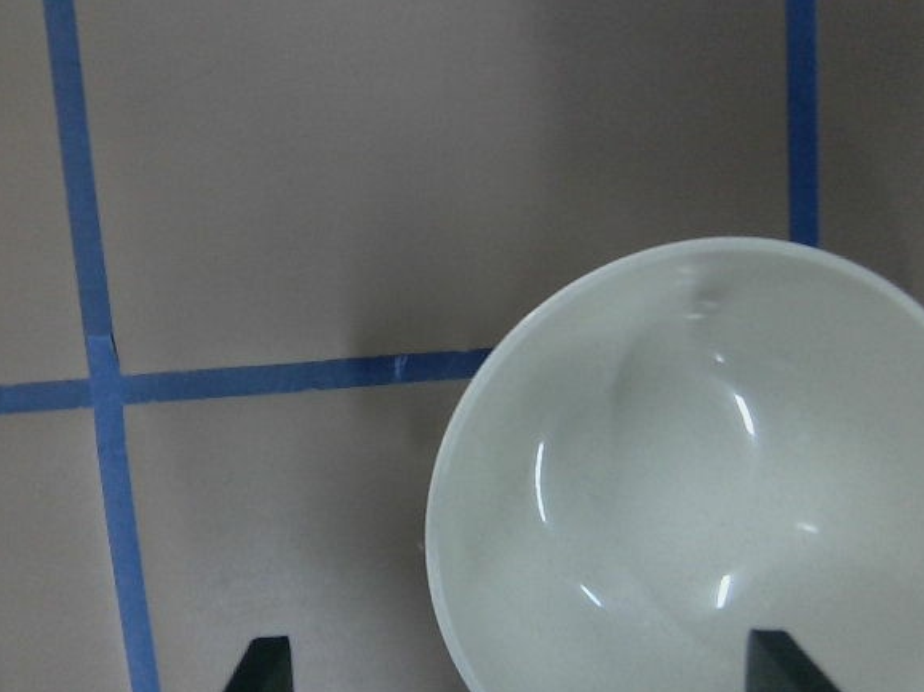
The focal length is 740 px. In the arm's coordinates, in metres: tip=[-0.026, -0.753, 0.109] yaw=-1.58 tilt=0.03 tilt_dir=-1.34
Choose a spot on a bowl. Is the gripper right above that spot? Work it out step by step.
Bowl: at (705, 451)
Where the gripper would land: (488, 531)
Gap right in the image ≈ 0.076 m
Gap up in the image ≈ 0.022 m
Image right, in the arm's axes = (cos(yaw), sin(yaw)) = (cos(-1.58), sin(-1.58)) = (-0.009, -1.000)
Image up, in the arm's axes = (-sin(yaw), cos(yaw)) = (1.000, -0.009)
Move = gap right × image right + gap up × image up = 0.076 × (-0.009, -1.000) + 0.022 × (1.000, -0.009) = (0.021, -0.076) m
New position = tip + move = (-0.026, -0.753) + (0.021, -0.076) = (-0.005, -0.829) m
Length of the move = √(0.021² + (-0.076)²) = 0.079 m
Lined up (within 0.02 m)? 0.079 ≥ 0.02, so no
